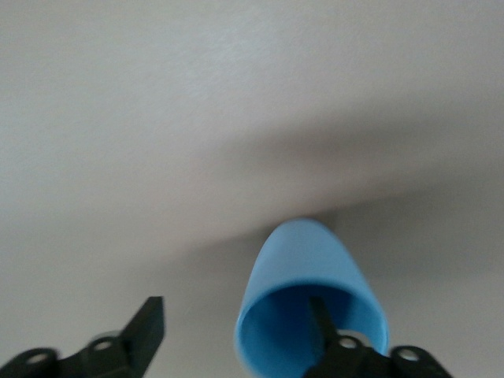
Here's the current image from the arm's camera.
the blue cup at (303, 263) offset from gripper (L/R) - right: 1.5 inches
axial distance tip to the blue cup - 0.5 inches
Vertical end effector aim correction toward the blue cup (wrist cam) - up
